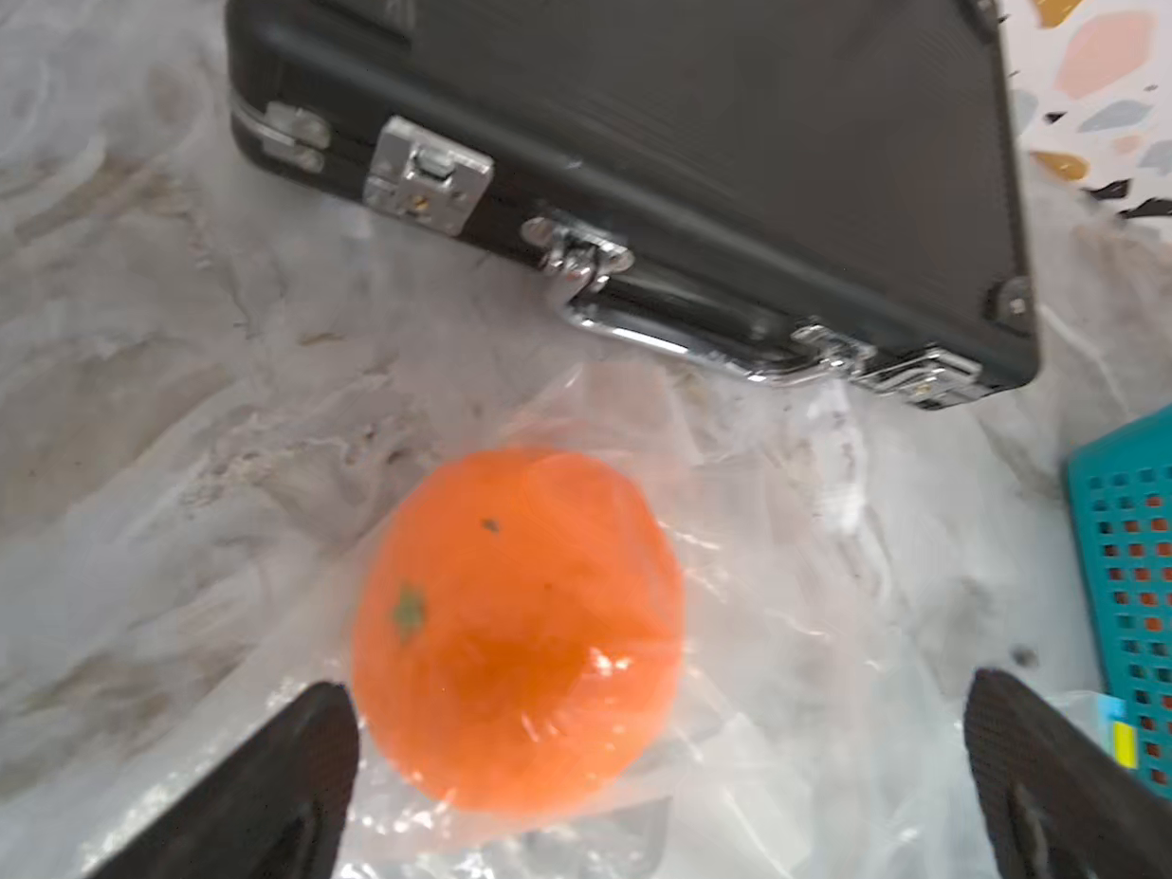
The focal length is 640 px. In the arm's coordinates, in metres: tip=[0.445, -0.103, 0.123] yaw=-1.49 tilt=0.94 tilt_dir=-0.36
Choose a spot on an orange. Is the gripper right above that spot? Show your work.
Orange: pixel (518, 638)
Going straight down, the gripper lands at: (560, 681)
Offset right in the image: about -0.008 m
Offset up in the image: about 0.008 m
Image right, in the arm's axes = (cos(yaw), sin(yaw)) = (cos(-1.49), sin(-1.49)) = (0.081, -0.997)
Image up, in the arm's axes = (-sin(yaw), cos(yaw)) = (0.997, 0.081)
Move = offset right * image right + offset up * image up = -0.008 * (0.081, -0.997) + 0.008 * (0.997, 0.081) = (0.007, 0.009) m
New position = tip + move = (0.445, -0.103) + (0.007, 0.009) = (0.452, -0.094) m
Distance to move = sqrt(0.007^2 + 0.009^2) = 0.011 m
Lined up (within 0.02 m)? 0.011 < 0.02, so yes
